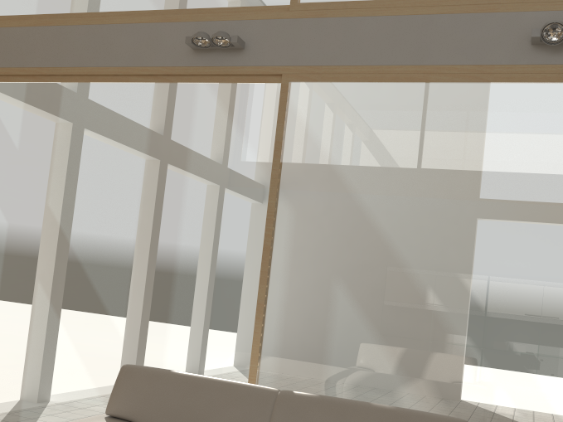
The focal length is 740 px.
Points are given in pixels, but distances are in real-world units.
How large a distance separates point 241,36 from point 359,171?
3.90 ft

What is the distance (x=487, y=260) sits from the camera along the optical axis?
406 cm

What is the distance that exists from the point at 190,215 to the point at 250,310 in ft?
2.42

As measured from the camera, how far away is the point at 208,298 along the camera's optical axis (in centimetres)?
458

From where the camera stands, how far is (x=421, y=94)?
4.30 m

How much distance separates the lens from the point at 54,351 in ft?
16.0

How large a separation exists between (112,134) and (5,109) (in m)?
0.94

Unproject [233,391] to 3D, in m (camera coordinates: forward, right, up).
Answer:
(3.56, -0.24, -0.88)

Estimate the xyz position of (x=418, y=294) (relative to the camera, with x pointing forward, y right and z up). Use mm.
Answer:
(4149, 767, -471)

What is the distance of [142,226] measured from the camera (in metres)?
4.80

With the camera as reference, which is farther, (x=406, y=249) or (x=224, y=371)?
(x=224, y=371)

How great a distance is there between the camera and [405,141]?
4294 mm

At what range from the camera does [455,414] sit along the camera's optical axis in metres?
4.00

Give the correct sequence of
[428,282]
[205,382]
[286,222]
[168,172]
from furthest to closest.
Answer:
[168,172] > [286,222] > [428,282] > [205,382]

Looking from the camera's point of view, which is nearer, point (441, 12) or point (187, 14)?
point (441, 12)

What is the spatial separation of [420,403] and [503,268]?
87cm

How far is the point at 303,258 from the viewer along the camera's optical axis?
4.40m

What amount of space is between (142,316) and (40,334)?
0.80 m

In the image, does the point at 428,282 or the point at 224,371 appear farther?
the point at 224,371

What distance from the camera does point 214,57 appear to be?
4.77m

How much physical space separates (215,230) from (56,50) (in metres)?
1.80

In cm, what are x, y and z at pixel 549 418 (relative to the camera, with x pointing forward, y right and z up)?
(385, 139, -108)

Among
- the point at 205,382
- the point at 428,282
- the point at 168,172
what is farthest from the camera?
the point at 168,172
